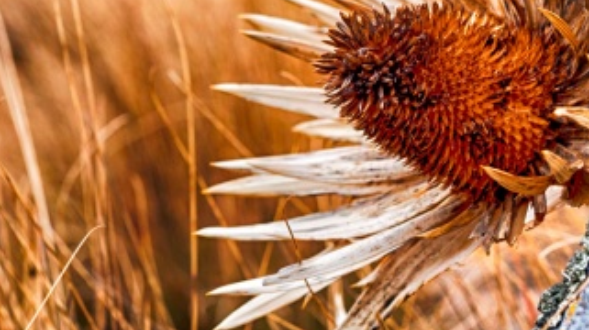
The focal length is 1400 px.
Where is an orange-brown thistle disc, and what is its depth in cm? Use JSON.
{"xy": [446, 90], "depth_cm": 19.6}
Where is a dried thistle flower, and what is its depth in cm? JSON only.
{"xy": [487, 55], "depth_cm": 19.9}
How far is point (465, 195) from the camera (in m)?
0.201
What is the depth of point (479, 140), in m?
0.195
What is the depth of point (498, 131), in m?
0.196
